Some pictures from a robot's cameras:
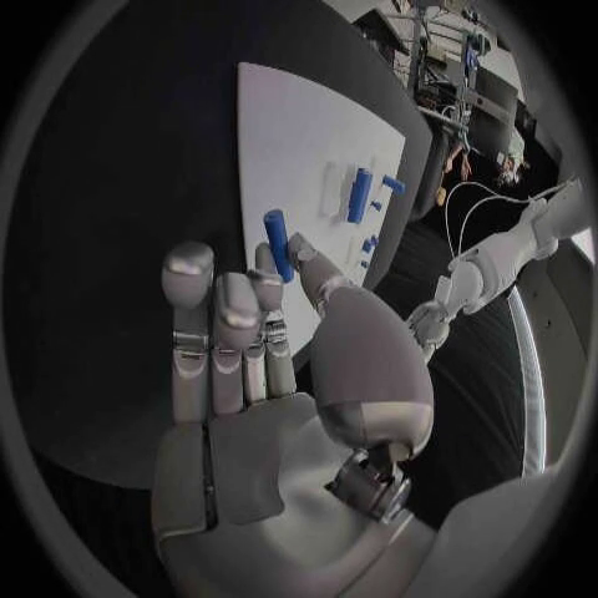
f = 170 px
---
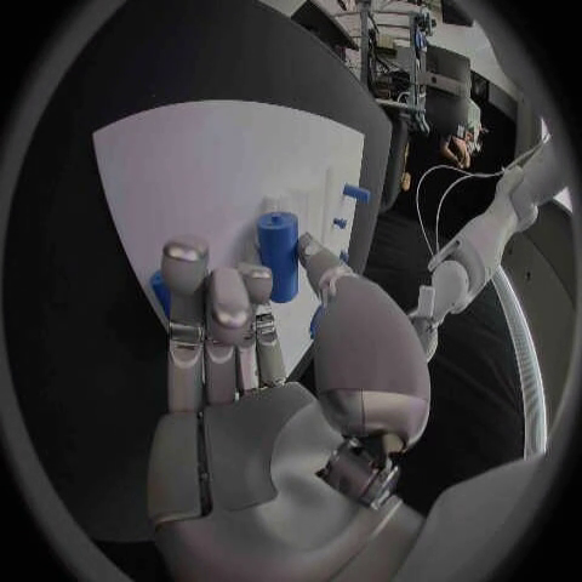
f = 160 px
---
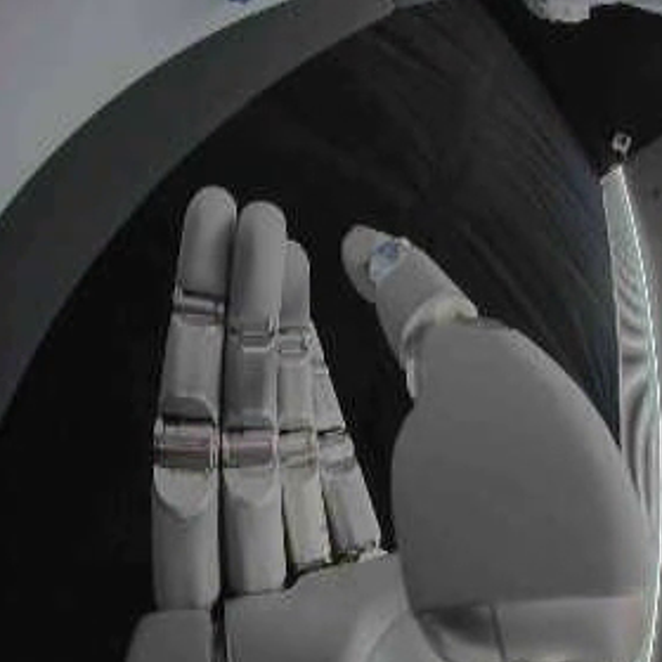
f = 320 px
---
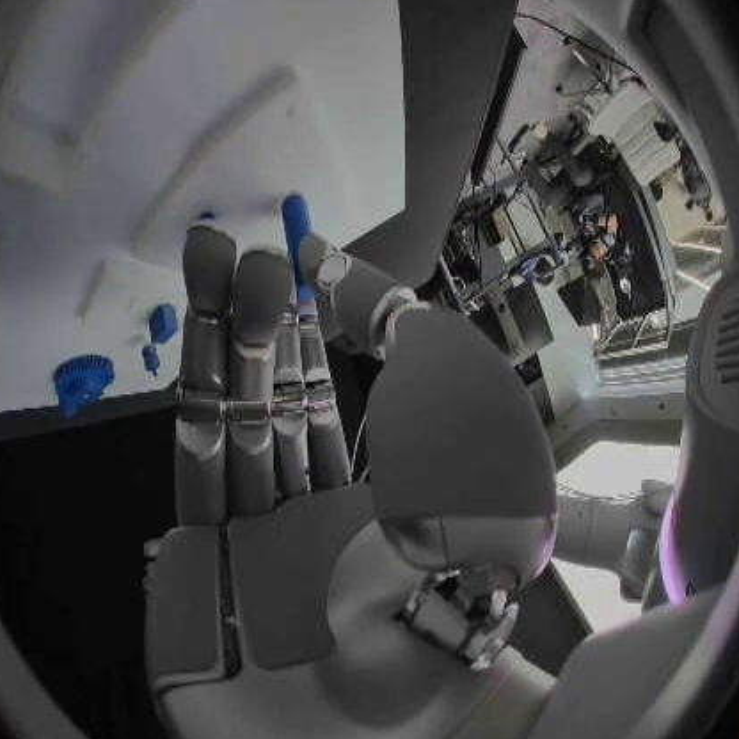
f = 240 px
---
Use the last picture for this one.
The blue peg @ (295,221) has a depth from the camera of 12.0 cm.
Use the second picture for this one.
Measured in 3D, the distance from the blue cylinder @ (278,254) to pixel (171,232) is 7.9 cm.
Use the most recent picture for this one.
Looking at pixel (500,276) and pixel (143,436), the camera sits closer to pixel (143,436).
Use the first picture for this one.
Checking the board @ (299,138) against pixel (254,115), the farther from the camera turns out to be the board @ (299,138).
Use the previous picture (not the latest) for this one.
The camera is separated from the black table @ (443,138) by 114.9 cm.
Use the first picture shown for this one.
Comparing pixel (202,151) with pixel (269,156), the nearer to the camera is pixel (202,151).
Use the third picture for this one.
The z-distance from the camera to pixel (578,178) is 188.7 cm.
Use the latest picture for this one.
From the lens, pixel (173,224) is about 9.1 cm away.
